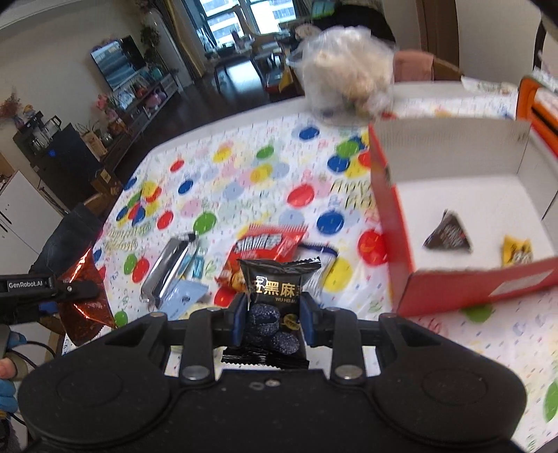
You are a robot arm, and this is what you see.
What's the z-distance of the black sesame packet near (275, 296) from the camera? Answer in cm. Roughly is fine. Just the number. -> 14
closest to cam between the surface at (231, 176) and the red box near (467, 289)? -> red box near (467, 289)
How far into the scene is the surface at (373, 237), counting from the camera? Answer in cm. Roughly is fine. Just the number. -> 31
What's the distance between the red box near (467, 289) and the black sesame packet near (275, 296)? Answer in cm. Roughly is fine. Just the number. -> 17
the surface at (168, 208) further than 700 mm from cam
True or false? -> false
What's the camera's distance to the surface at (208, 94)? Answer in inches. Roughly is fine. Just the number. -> 126
